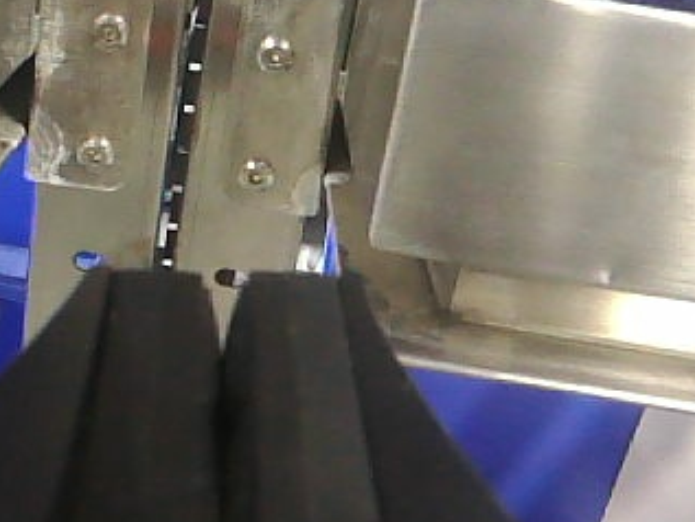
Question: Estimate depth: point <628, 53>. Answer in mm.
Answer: Roughly 252 mm from the viewpoint.

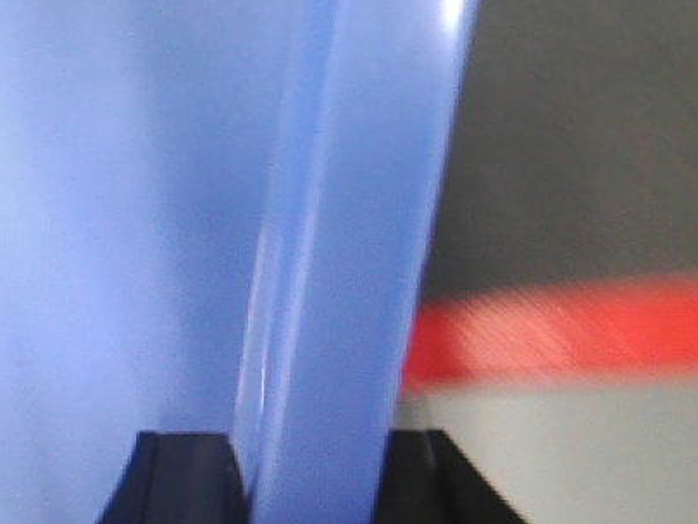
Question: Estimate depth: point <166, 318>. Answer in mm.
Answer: Roughly 163 mm from the viewpoint.

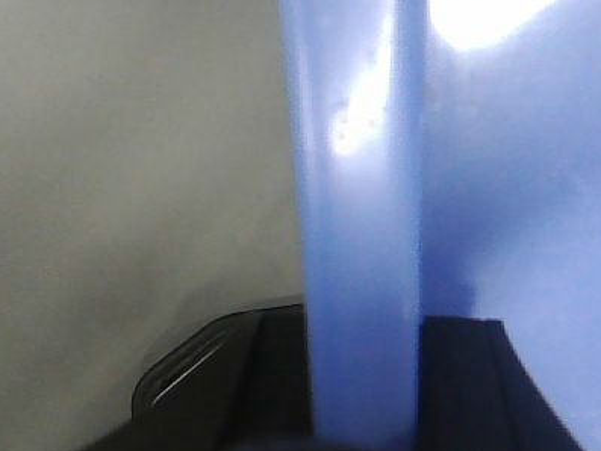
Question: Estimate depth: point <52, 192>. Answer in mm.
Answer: Roughly 936 mm from the viewpoint.

